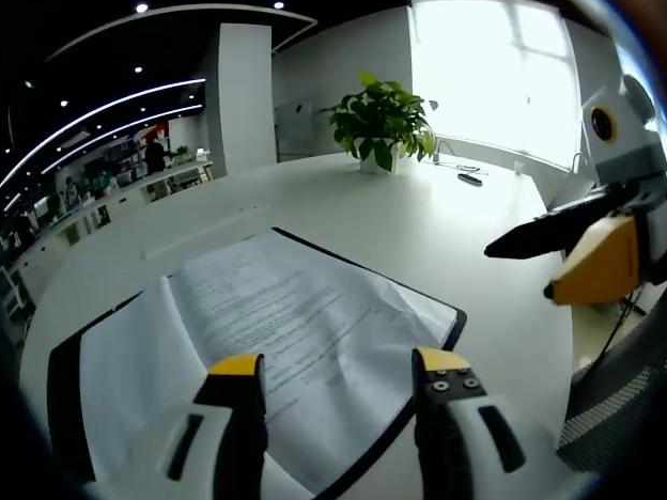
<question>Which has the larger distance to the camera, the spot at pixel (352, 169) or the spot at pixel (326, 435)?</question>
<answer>The spot at pixel (352, 169).</answer>
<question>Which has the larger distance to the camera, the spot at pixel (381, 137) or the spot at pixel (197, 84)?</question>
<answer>The spot at pixel (197, 84).</answer>
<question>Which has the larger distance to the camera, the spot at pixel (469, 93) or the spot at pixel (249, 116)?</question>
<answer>The spot at pixel (249, 116).</answer>
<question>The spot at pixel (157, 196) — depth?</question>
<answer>About 3.02 m.</answer>
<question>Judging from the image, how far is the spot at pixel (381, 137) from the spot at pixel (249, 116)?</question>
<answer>About 2.43 m.</answer>
